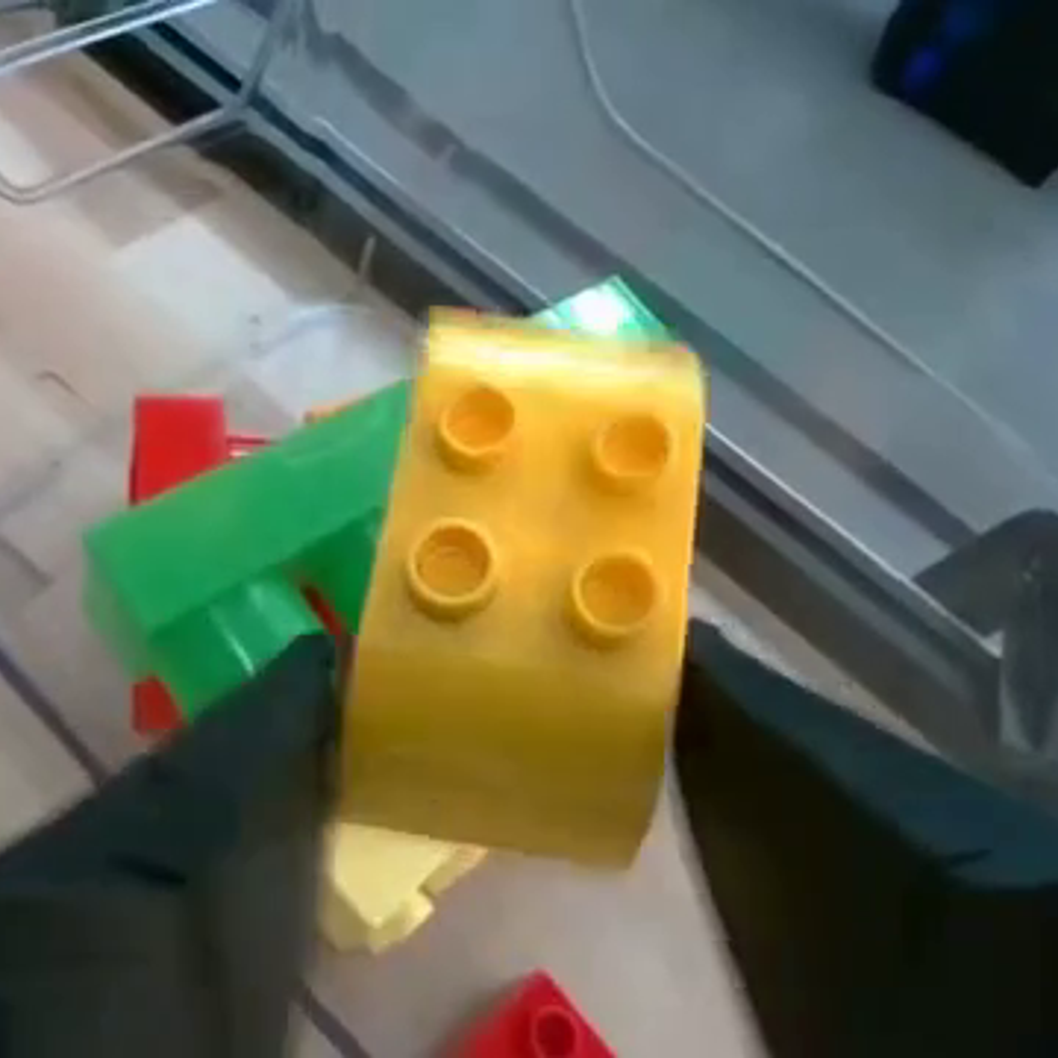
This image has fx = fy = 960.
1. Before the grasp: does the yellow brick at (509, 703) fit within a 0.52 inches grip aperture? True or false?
false
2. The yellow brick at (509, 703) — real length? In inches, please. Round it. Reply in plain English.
The object referred to as the yellow brick at (509, 703) is roughly 2 inches long.
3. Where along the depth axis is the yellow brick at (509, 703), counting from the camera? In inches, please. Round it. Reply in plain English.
The yellow brick at (509, 703) has a depth from the camera of 4 inches.
